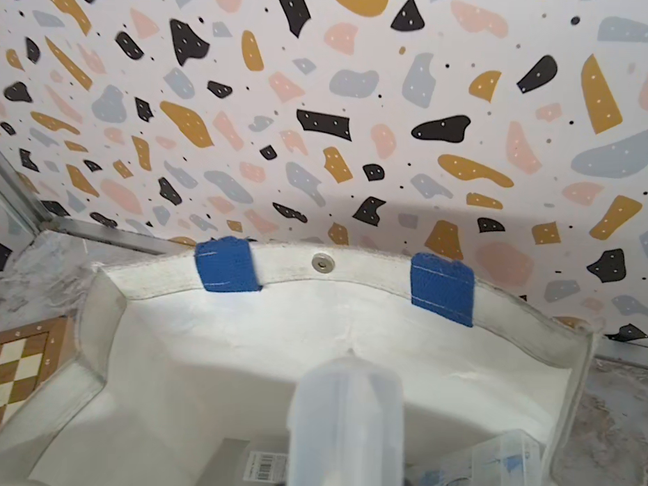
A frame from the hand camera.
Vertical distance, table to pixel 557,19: 29.0 centimetres
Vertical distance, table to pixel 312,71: 24.5 centimetres
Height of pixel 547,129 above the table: 21.0 centimetres
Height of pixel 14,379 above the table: 3.1 centimetres
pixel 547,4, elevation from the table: 29.9 centimetres
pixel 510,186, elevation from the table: 15.2 centimetres
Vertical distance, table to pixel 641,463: 0.0 centimetres
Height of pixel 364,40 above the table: 27.2 centimetres
